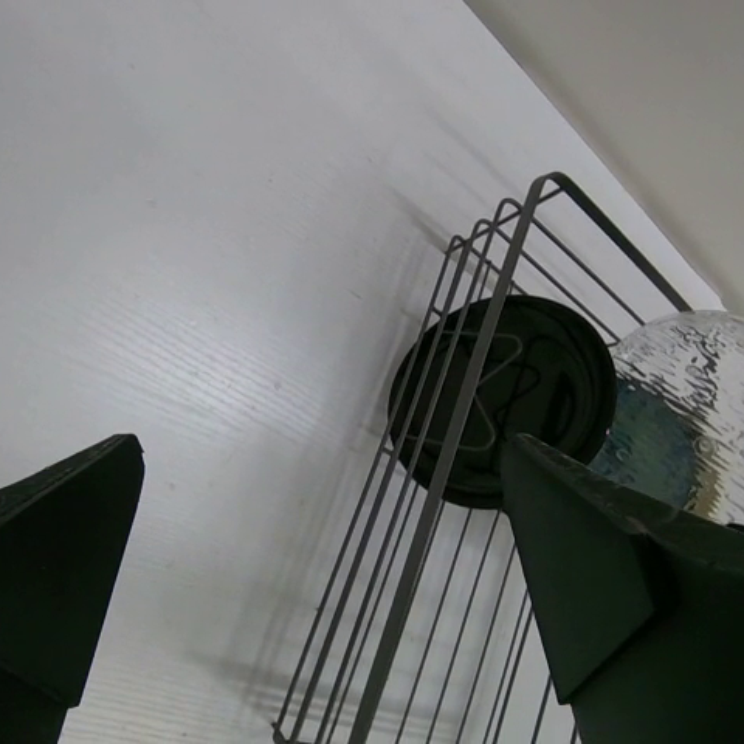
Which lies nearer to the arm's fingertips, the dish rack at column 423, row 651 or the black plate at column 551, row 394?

the black plate

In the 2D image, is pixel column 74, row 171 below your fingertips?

no

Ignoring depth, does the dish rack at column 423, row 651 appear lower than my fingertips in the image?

yes

